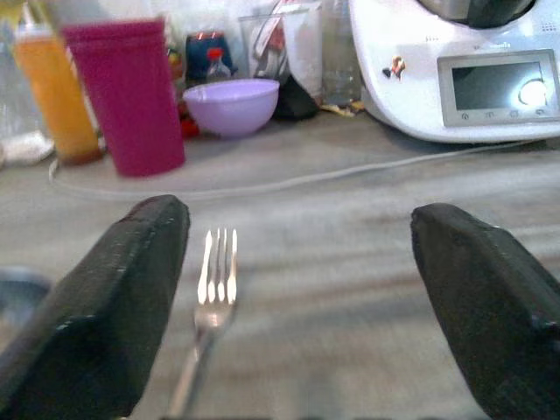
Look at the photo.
[request] Tell me the distance from the viewpoint to the spot at (32, 66).
[reply] From the viewpoint of this photo, the spot at (32, 66) is 40.7 cm away.
[request] How far back from the lens is the spot at (348, 72)?
[reply] The camera is separated from the spot at (348, 72) by 61.1 cm.
[request] Range to the spot at (523, 47)?
[reply] The spot at (523, 47) has a depth from the camera of 38.6 cm.
[request] How much distance separates the camera from the spot at (228, 24)?
[reply] The scene depth at the spot at (228, 24) is 58.8 cm.
[request] What's the camera's distance to the spot at (268, 333)?
[reply] The scene depth at the spot at (268, 333) is 18.9 cm.
[request] Hey, which is nearer the camera, the spot at (247, 293) or the spot at (235, 185)?
[reply] In the depth comparison of the spot at (247, 293) and the spot at (235, 185), the closer one is the spot at (247, 293).
[request] If you measured straight from the spot at (348, 72) to the spot at (268, 333) with a ruler, what would you get?
[reply] The distance of the spot at (348, 72) from the spot at (268, 333) is about 53.2 cm.
